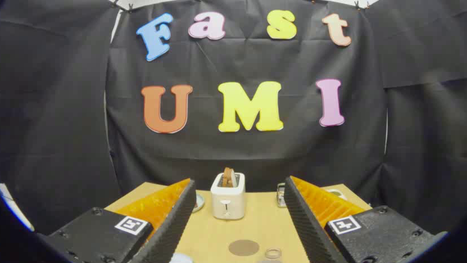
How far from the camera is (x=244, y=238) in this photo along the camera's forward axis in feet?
1.708

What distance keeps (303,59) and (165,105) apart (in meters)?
0.858

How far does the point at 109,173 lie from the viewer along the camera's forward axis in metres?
0.985

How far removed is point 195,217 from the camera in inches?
26.57

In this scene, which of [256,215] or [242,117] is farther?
[242,117]

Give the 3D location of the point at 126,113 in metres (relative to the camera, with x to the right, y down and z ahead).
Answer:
(-0.666, -0.106, 1.008)

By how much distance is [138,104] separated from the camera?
102.0 cm

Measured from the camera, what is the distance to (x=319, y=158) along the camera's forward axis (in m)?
0.967

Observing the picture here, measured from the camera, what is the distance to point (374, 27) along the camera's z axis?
2.621 ft

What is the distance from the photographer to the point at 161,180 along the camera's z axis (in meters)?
1.041

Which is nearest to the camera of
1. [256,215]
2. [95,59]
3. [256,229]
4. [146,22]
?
[256,229]

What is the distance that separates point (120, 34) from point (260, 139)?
1.258 m

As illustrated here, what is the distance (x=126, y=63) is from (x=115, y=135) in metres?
0.545

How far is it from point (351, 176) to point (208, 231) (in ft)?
3.041

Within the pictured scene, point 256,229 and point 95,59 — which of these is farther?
point 95,59

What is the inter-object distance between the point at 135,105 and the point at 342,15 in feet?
5.161

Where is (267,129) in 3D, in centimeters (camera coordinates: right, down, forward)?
(18.1, -1.0, 96.7)

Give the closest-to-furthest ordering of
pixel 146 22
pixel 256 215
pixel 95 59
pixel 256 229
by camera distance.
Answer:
pixel 256 229
pixel 256 215
pixel 95 59
pixel 146 22

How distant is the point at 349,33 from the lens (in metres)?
0.880

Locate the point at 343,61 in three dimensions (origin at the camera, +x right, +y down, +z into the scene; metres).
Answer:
(0.669, -0.462, 0.894)

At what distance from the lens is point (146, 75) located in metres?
1.003

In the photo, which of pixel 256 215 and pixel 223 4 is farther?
pixel 223 4

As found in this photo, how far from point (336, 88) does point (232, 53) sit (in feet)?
2.113
